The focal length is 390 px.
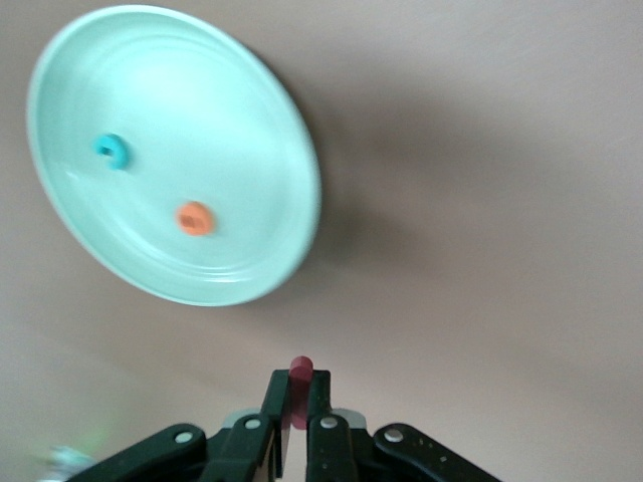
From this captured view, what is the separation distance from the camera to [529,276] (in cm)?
25.9

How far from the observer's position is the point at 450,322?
28.8 centimetres

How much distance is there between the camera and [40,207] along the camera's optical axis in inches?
12.36

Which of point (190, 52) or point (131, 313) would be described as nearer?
point (190, 52)

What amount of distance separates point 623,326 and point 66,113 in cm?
40.0

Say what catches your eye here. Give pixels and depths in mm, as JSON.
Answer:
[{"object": "green plate", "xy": [255, 265], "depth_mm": 282}]

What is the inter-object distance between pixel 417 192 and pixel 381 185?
0.023 meters

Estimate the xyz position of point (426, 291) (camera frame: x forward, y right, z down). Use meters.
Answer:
(0.280, 0.073, 0.033)

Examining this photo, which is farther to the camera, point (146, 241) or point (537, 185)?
point (146, 241)

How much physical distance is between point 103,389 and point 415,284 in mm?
352

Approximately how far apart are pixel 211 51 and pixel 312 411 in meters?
0.205

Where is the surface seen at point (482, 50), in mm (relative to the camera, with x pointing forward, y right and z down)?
(205, 84, -104)

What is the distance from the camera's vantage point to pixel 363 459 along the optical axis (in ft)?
0.353

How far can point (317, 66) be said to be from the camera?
0.738ft

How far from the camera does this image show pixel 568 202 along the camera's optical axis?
0.232 meters

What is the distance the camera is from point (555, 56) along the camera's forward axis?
0.657 feet

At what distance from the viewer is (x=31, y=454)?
51.2 cm

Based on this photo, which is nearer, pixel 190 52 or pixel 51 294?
pixel 190 52
